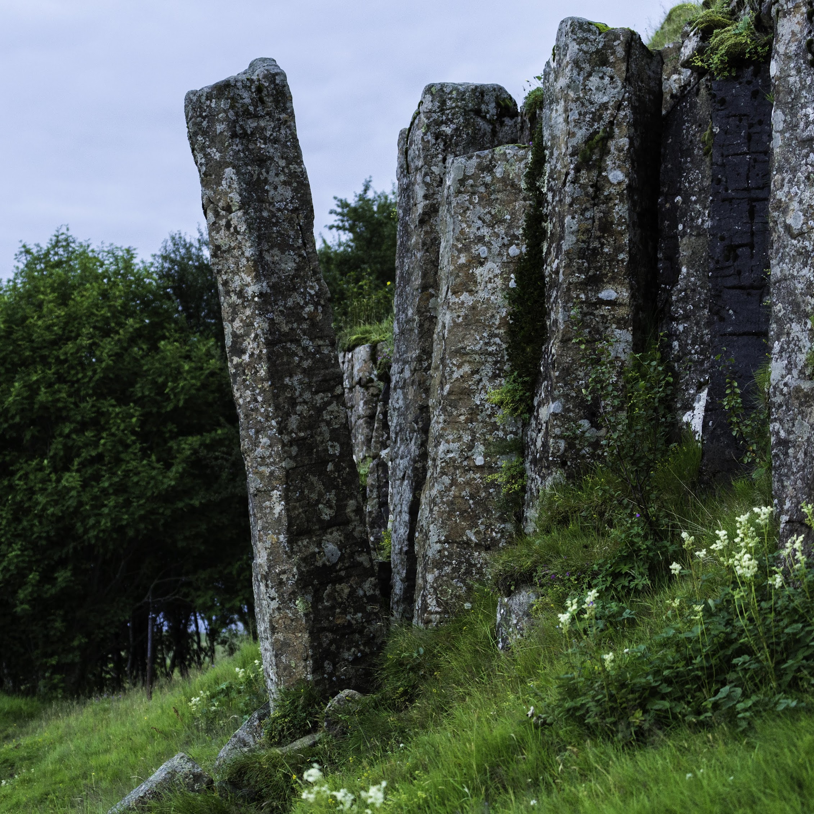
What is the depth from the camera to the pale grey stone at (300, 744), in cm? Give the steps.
Edges: (279, 752), (322, 734)
Physical size across the line of sight ~ 38.2 cm
Size in the image = sqrt((322 - 279)**2 + (752 - 734)**2) = 47 px
Focal length ~ 850 px
Distance from the camera = focal length * physical size / size in the image = 850 * 38.2 / 47 = 690.9 cm
